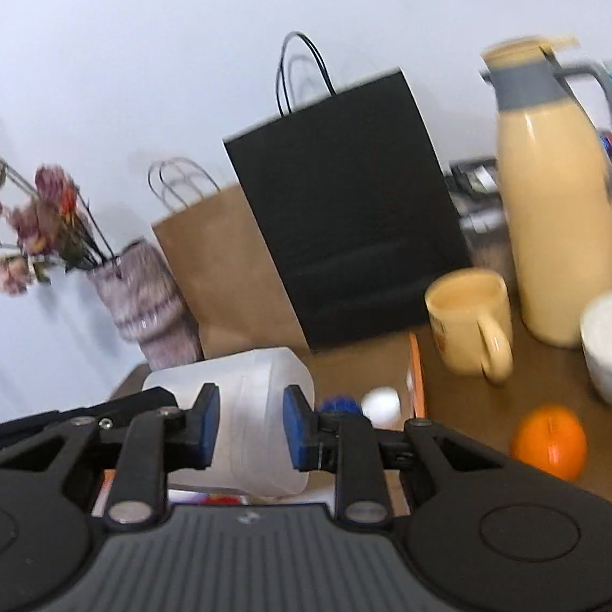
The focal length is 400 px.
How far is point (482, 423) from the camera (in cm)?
32.5
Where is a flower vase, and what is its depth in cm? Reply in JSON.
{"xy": [136, 286], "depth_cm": 65.8}
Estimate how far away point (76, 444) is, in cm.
7.8
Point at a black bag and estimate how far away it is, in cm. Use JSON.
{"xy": [340, 179], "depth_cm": 47.4}
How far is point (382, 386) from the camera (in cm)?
42.3
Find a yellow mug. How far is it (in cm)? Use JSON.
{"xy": [475, 291], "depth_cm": 41.6}
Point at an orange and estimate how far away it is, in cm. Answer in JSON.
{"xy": [550, 440], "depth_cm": 21.7}
